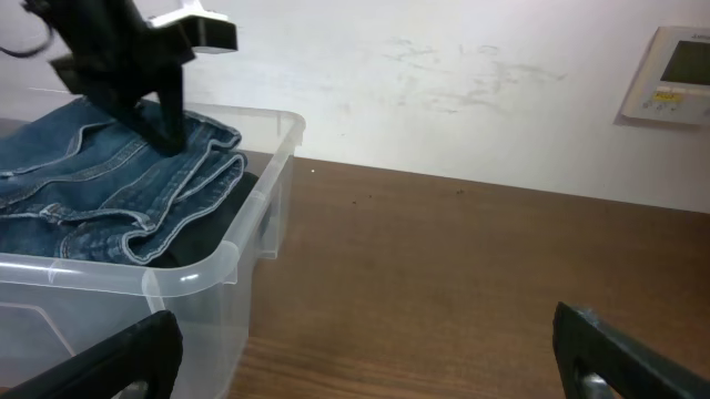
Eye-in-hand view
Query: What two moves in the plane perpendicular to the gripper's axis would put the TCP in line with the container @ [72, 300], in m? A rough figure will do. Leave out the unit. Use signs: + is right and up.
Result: [-0.14, -0.05]
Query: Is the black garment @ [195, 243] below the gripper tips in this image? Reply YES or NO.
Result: NO
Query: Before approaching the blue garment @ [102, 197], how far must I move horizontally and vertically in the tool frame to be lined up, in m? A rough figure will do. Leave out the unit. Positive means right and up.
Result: [-0.17, -0.03]
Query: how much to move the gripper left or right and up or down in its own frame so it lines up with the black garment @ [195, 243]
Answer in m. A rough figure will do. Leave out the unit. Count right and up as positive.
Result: [-0.11, -0.06]
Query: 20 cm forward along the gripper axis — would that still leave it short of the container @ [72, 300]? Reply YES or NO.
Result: NO
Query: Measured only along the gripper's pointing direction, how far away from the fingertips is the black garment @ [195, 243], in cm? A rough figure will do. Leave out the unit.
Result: 14
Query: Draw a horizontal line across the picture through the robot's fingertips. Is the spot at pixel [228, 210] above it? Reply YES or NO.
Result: YES
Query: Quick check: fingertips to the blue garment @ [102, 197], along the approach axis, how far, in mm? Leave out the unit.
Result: 149
